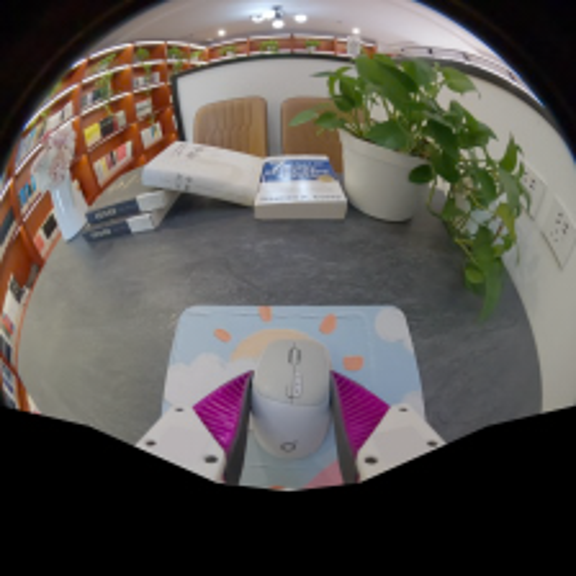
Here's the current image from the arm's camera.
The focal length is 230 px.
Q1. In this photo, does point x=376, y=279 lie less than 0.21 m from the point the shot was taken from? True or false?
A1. False

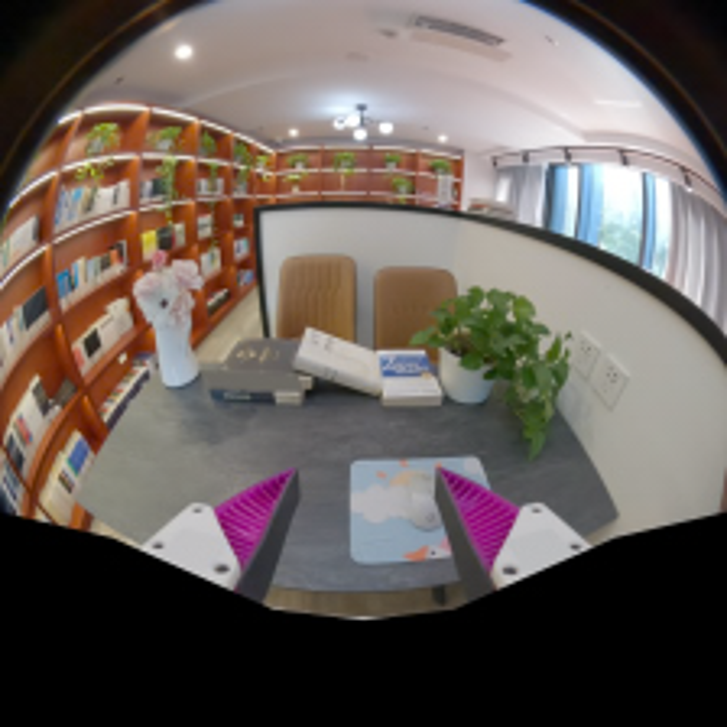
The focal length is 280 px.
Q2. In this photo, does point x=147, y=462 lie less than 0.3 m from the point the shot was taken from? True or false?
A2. False

